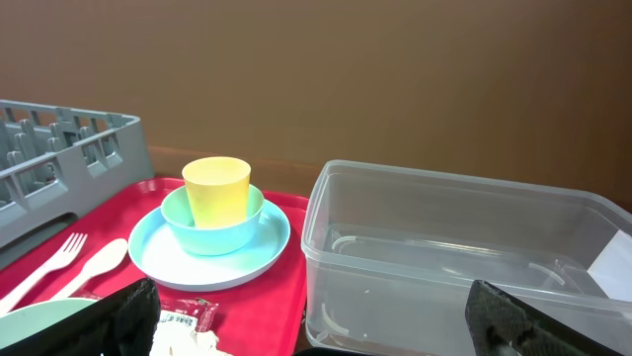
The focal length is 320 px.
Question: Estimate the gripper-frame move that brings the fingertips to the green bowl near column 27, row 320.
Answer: 21.2 cm to the left, 12.3 cm down and 9.7 cm forward

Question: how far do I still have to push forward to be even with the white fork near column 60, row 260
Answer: 19.9 cm

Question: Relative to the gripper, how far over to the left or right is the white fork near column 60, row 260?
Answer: 27.2 cm to the left

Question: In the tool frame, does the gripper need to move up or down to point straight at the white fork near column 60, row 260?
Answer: down

